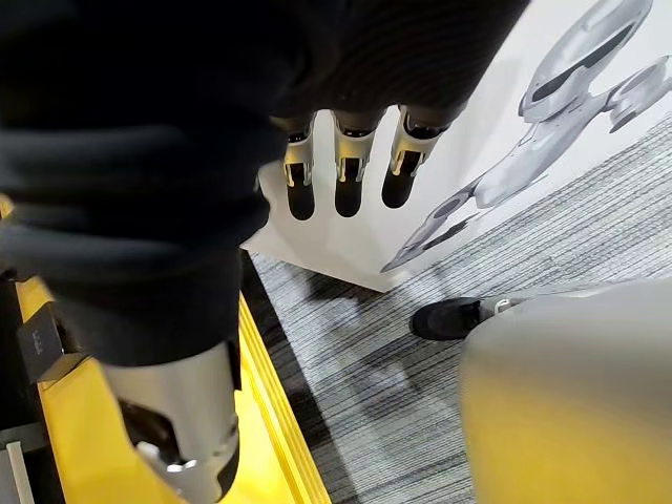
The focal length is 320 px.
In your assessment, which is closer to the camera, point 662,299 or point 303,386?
point 662,299

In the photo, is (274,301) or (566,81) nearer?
(566,81)

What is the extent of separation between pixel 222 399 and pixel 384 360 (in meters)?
0.507

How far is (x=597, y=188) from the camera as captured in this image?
463 millimetres

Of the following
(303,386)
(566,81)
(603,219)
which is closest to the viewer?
(566,81)

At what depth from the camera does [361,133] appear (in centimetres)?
12.0

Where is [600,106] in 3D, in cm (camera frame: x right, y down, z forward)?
(21.7, -12.7, 24.8)

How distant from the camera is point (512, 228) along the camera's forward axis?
0.499 meters

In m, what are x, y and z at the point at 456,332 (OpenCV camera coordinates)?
(0.200, 0.102, 0.490)

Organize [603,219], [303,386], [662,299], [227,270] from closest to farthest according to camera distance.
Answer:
[227,270], [662,299], [603,219], [303,386]

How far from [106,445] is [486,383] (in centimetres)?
57.9

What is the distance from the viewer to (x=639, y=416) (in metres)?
0.084

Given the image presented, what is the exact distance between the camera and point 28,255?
0.048 m

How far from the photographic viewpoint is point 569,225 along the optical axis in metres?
0.472

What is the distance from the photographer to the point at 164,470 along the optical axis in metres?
0.075

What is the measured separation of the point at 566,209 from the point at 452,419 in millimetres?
368

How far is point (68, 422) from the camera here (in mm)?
524

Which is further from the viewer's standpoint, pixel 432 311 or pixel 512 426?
pixel 432 311

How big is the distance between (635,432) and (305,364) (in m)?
0.553

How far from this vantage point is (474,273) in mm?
509

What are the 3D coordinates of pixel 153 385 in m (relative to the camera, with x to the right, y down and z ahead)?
(-0.035, 0.024, 0.064)

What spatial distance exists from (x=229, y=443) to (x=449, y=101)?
0.335ft

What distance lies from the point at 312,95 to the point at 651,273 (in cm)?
58.5
